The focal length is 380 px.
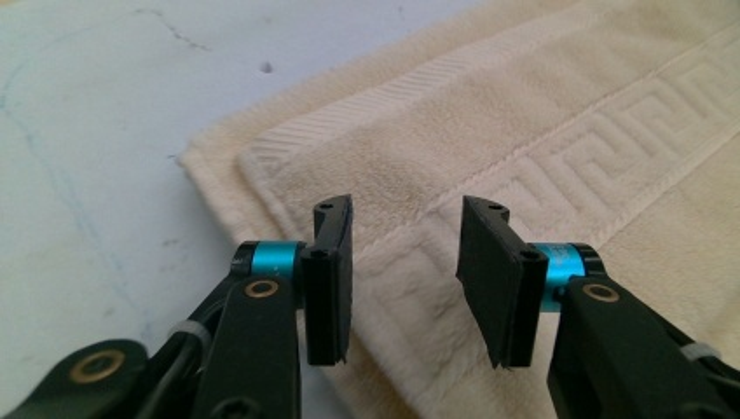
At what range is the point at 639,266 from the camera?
14.0cm

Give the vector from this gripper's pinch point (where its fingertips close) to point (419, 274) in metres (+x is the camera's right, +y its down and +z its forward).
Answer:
(0.005, 0.012, 0.001)

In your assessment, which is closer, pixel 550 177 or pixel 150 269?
pixel 150 269

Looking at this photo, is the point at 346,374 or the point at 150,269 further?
the point at 150,269

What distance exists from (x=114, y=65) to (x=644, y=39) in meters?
0.284

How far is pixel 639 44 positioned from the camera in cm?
22.2

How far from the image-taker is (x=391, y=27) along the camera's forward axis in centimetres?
19.5

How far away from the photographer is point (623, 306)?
6.6cm

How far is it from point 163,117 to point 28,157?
0.151 ft

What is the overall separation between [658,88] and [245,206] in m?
0.226

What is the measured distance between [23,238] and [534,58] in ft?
0.755

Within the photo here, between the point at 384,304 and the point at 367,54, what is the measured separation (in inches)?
4.93

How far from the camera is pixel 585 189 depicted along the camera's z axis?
0.162 meters

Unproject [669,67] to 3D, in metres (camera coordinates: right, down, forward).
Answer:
(0.173, -0.082, 0.217)

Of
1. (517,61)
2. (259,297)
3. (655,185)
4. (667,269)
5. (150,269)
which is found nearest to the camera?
(259,297)

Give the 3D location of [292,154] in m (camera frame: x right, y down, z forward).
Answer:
(-0.028, -0.020, 0.137)

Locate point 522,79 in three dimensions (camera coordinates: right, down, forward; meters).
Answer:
(0.076, -0.065, 0.189)

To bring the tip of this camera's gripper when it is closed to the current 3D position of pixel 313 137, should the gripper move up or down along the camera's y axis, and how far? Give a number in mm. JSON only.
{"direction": "up", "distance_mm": 35}

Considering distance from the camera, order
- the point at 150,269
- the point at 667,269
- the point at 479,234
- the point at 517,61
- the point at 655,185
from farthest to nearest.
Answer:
1. the point at 517,61
2. the point at 655,185
3. the point at 667,269
4. the point at 150,269
5. the point at 479,234

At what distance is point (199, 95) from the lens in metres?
0.157

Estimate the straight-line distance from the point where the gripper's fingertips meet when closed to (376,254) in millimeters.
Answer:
10

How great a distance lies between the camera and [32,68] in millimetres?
152

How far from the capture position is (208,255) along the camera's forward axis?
12.5 cm

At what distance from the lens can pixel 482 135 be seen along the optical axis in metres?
0.166

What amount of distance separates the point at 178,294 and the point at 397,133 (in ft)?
0.328

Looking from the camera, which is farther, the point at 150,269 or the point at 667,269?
the point at 667,269

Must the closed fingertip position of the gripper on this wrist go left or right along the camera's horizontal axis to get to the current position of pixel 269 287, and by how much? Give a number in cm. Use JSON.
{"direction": "left", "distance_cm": 2.9}
